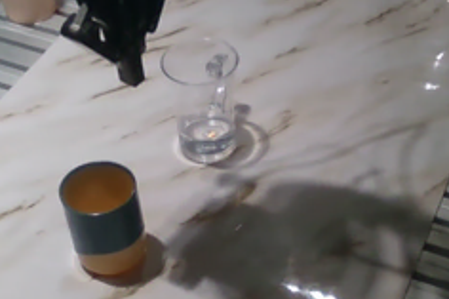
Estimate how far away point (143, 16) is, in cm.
78.9
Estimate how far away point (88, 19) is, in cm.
74.9
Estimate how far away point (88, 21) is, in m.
0.750
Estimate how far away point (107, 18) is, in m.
0.760
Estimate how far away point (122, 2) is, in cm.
75.4
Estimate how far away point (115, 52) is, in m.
0.784
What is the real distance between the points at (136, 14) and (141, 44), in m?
0.034
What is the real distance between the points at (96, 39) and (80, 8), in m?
0.028
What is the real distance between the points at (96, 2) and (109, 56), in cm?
5.4
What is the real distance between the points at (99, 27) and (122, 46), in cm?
2.7
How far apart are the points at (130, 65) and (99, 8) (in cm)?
7.8
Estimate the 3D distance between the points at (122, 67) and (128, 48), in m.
0.021
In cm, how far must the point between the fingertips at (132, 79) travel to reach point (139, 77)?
0.8
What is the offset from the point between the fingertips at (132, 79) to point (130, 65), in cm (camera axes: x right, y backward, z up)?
0.2, 2.8, 0.7
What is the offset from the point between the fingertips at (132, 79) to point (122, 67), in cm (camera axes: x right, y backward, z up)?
-0.5, 3.1, 0.4
